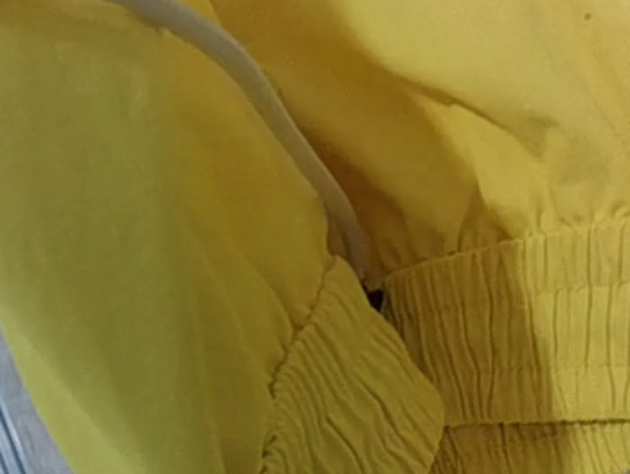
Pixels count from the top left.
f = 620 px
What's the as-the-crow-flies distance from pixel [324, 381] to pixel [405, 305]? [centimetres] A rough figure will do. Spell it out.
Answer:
five centimetres
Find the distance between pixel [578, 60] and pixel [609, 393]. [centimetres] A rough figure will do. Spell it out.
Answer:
eight centimetres
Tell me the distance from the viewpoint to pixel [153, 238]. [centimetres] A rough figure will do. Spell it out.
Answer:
nine centimetres
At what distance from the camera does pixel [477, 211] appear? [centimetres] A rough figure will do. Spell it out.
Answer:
sixteen centimetres
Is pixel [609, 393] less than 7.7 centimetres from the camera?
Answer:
no
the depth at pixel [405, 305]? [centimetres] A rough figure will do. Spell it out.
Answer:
seventeen centimetres
